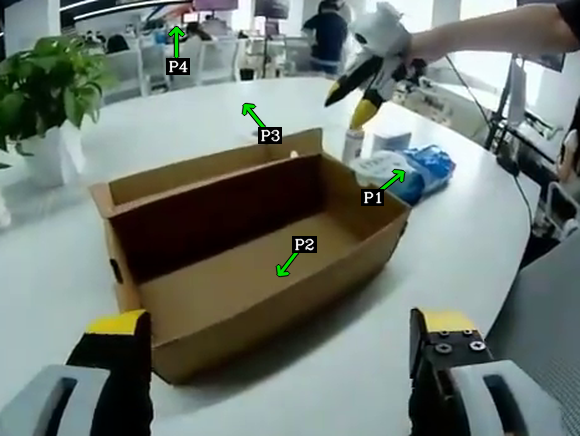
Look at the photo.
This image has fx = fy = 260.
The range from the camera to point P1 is 384 millimeters.
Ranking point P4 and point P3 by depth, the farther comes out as point P4.
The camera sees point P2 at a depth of 304 millimeters.
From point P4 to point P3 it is 5750 millimeters.
